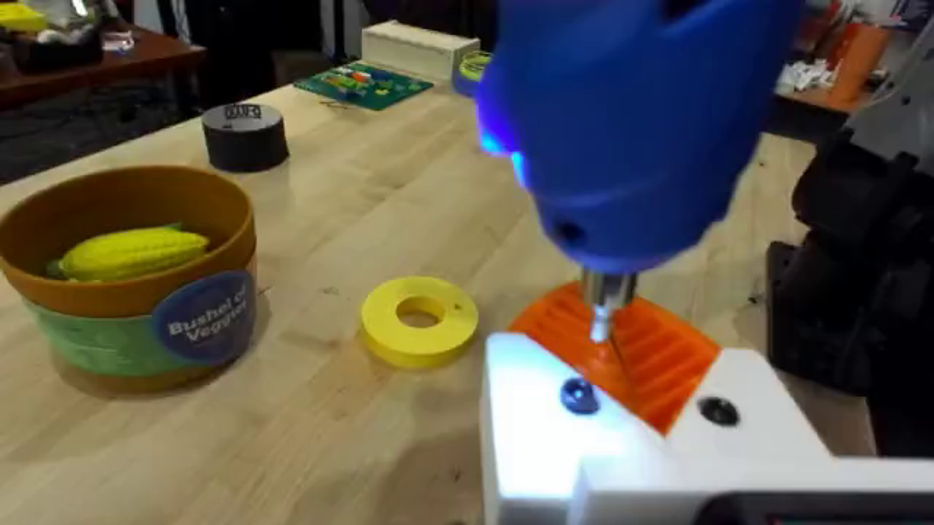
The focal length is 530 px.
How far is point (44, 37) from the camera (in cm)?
104.5
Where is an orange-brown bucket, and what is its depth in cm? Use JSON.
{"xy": [139, 312], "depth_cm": 28.7}
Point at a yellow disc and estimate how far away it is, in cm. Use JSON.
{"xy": [419, 320], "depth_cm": 41.6}
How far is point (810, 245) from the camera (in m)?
0.434
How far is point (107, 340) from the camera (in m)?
0.295
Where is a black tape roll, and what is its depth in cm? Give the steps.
Location: (244, 134)
Opposite edges: (206, 144), (284, 131)
Span in the image = √((284 - 206)² + (144 - 131)²) = 79 px
Actual span ≈ 8.2 cm
Depth = focal length × actual span / span in the image = 530 × 8.2 / 79 = 55.0 cm
